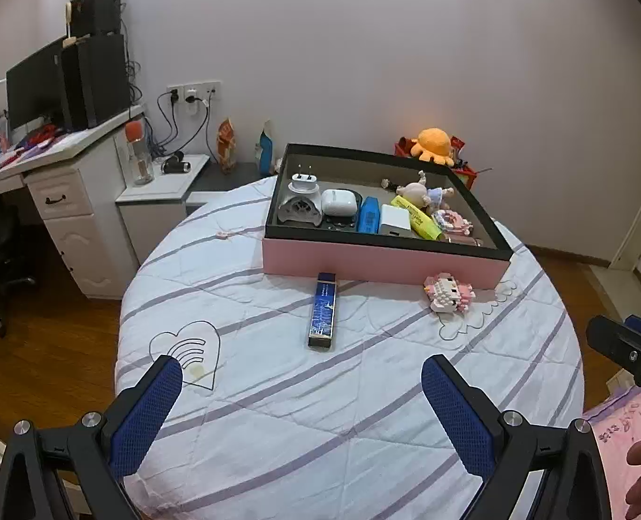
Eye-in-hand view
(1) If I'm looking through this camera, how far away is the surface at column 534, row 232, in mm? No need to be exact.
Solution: 1566 millimetres.
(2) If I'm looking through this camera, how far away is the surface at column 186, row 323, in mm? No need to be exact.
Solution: 234 millimetres.
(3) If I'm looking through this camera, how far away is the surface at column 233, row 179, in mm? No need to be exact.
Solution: 1088 millimetres.
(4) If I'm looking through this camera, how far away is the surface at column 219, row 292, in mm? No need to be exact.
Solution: 266 millimetres.
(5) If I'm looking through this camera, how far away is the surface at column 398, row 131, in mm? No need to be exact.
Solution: 1174 millimetres.
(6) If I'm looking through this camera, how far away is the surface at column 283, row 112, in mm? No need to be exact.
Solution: 1103 millimetres.
